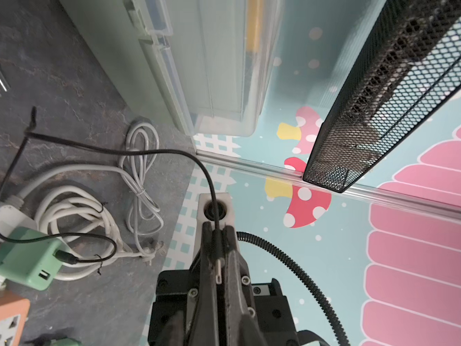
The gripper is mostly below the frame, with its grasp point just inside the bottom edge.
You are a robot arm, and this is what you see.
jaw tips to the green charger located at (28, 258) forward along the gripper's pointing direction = 3.6 inches.
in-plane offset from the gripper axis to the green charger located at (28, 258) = Left: 6.0 inches / down: 1.6 inches.
